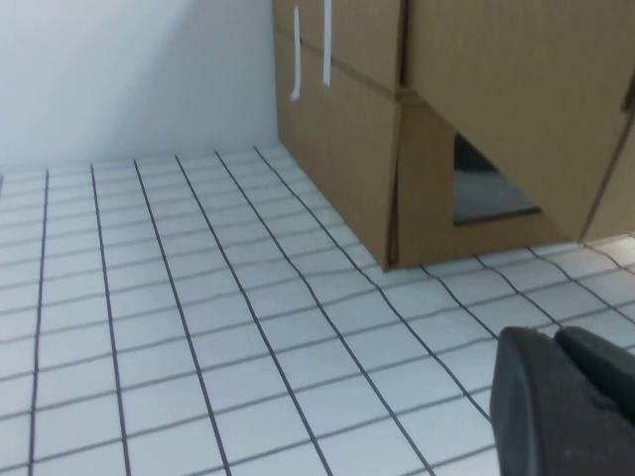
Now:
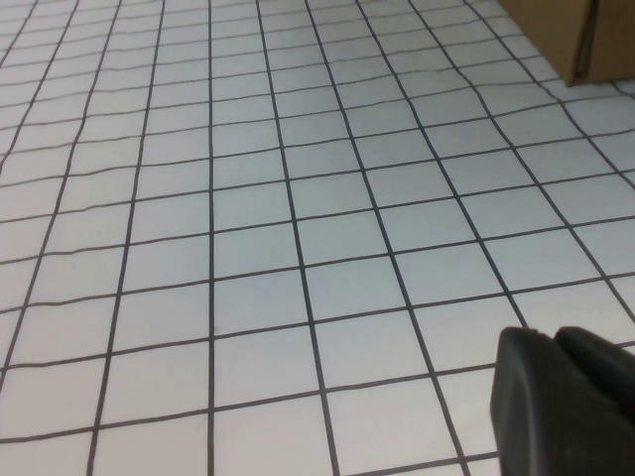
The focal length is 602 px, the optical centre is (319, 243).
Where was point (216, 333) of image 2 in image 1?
out of view
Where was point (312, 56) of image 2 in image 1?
[150, 251]
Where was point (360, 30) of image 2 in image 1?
[198, 223]
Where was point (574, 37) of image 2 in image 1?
[383, 231]
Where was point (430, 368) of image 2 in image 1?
out of view
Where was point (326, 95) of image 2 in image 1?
[163, 291]
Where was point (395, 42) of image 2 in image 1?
[231, 233]
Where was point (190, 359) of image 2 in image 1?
out of view
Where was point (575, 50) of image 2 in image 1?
[385, 241]
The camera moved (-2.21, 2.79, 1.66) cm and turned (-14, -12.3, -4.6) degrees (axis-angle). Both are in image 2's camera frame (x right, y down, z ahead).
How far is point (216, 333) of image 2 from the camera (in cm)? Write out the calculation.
Match in image 1: out of view, so can't triangulate
Estimated depth ~ 29.2 cm
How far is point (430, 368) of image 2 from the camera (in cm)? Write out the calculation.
Match in image 1: out of view, so can't triangulate
Estimated depth ~ 26.5 cm
